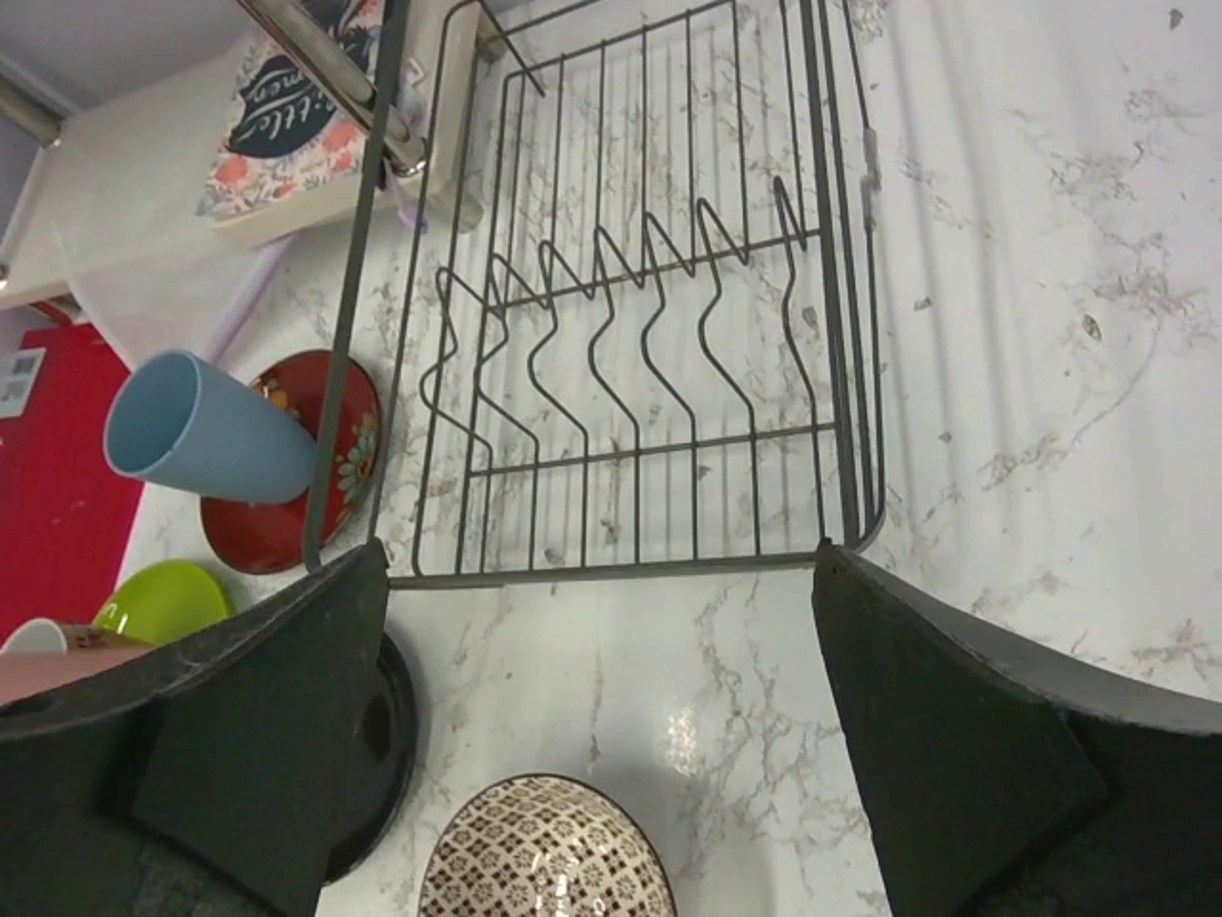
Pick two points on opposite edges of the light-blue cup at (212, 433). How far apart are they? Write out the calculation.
True size ≈ 7.1 cm
Edge pixels: (198, 492), (227, 375)
Size in pixels = √((227 − 198)² + (492 − 375)²) = 121 px
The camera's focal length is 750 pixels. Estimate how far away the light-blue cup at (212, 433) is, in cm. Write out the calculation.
Distance from the camera = focal length × true size ÷ size in pixels = 750 × 7.1 ÷ 121 = 44.0 cm
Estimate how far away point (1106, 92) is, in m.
0.371
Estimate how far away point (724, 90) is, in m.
0.473
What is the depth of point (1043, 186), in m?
0.369
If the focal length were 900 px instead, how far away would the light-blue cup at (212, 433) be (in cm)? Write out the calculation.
Distance from the camera = focal length × true size ÷ size in pixels = 900 × 7.1 ÷ 121 = 52.8 cm
